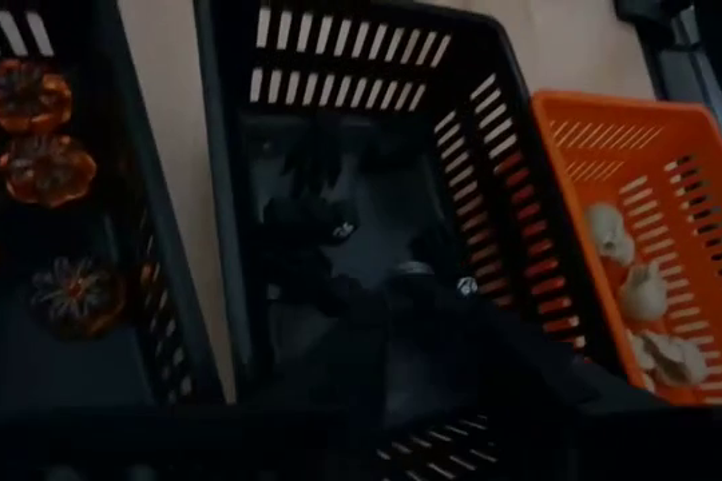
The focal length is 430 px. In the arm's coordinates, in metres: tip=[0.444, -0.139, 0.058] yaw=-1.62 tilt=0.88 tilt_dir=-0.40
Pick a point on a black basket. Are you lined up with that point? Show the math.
Black basket: pixel (143, 366)
Going straight down, the gripper lands at: (365, 360)
Error right in the picture: about -0.070 m
Error up in the picture: about -0.007 m
Picture right, in the arm's axes = (cos(yaw), sin(yaw)) = (cos(-1.62), sin(-1.62)) = (-0.049, -0.999)
Picture up, in the arm's axes = (-sin(yaw), cos(yaw)) = (0.999, -0.049)
Move = error right * picture right + error up * picture up = -0.070 * (-0.049, -0.999) + (-0.007) * (0.999, -0.049) = (-0.004, 0.070) m
Target = tip + move = (0.444, -0.139) + (-0.004, 0.070) = (0.440, -0.069) m
Length of the move = sqrt((-0.004)^2 + 0.070^2) = 0.070 m
Lined up (within 0.02 m)? 0.070 >= 0.02, so no
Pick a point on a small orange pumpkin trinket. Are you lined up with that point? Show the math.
Small orange pumpkin trinket: pixel (24, 94)
Going straight down, the gripper lands at: (365, 360)
Error right in the picture: about -0.122 m
Error up in the picture: about 0.073 m
Picture right, in the arm's axes = (cos(yaw), sin(yaw)) = (cos(-1.62), sin(-1.62)) = (-0.049, -0.999)
Picture up, in the arm's axes = (-sin(yaw), cos(yaw)) = (0.999, -0.049)
Move = error right * picture right + error up * picture up = -0.122 * (-0.049, -0.999) + 0.073 * (0.999, -0.049) = (0.079, 0.118) m
Target = tip + move = (0.444, -0.139) + (0.079, 0.118) = (0.523, -0.021) m
Length of the move = sqrt(0.079^2 + 0.118^2) = 0.142 m
Lined up (within 0.02 m)? 0.142 >= 0.02, so no
